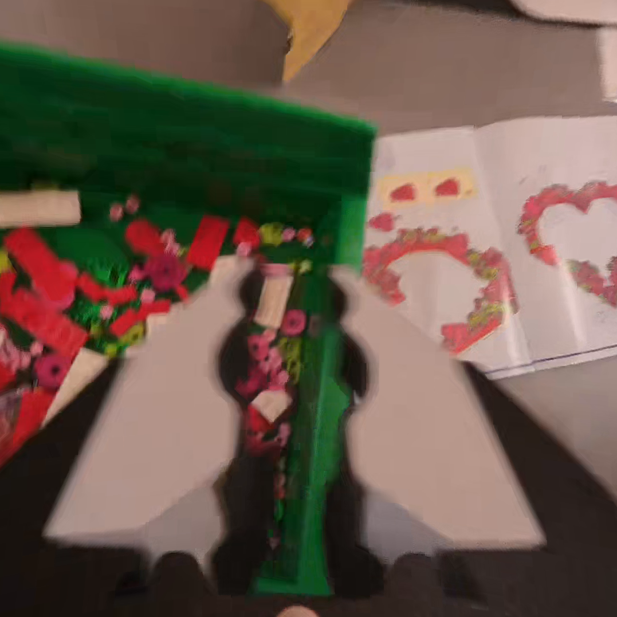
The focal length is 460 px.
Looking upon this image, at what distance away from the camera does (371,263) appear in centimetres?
29.5

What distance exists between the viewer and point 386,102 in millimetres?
322

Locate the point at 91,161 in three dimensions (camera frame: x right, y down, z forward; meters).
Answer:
(-0.113, -0.076, 0.237)

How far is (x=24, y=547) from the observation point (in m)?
0.060

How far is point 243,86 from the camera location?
0.304 metres

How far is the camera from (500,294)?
0.307m

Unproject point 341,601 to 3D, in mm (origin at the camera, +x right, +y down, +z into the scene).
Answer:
(4, 33, 52)

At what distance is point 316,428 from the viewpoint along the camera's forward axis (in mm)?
222

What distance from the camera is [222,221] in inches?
10.88

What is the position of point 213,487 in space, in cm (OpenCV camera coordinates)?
(-1.4, 2.7, 6.9)

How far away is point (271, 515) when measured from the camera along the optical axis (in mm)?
249

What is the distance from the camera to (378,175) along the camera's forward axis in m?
0.308
